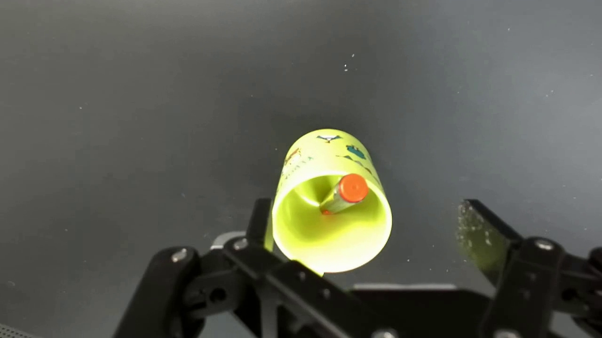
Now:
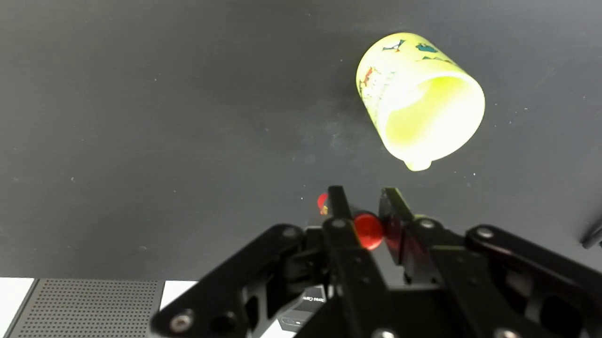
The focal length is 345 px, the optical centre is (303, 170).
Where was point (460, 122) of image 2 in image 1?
[371, 235]
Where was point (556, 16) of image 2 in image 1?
[503, 164]
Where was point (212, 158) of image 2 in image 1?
[118, 194]
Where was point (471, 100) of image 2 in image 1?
[383, 214]
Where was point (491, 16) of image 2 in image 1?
[438, 142]
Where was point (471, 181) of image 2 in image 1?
hidden
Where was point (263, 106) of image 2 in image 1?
[187, 157]
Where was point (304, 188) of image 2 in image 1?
hidden
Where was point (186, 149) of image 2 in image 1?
[93, 175]
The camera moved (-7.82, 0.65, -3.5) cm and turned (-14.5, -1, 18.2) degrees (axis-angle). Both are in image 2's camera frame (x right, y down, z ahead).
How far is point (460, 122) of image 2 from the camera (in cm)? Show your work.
In image 1: (371, 235)
Lens distortion: small
Without the rotation = (371, 235) rotated by (14.5, 1, -18.2) degrees = (380, 123)
Shift in x = 380 - 460 = -80 px
Pixels from centre = 380 - 303 = 77 px
Depth = (focal length * move right - pixels from centre * move ahead) / shift = (345 * (-7.82) - 77 * (-3.5)) / (-80) = (-2697.9 - (-269.5)) / (-80) = -2428.4 / (-80) = 30.4 cm
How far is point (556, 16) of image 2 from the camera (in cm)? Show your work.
In image 1: (503, 164)
Lens distortion: small
Without the rotation = (503, 164) rotated by (14.5, 1, -18.2) degrees = (497, 6)
Shift in x = 497 - 556 = -59 px
Pixels from centre = 497 - 303 = 194 px
Depth = (focal length * move right - pixels from centre * move ahead) / shift = (345 * (-7.82) - 194 * (-3.5)) / (-59) = (-2697.9 - (-679)) / (-59) = -2018.9 / (-59) = 34.2 cm
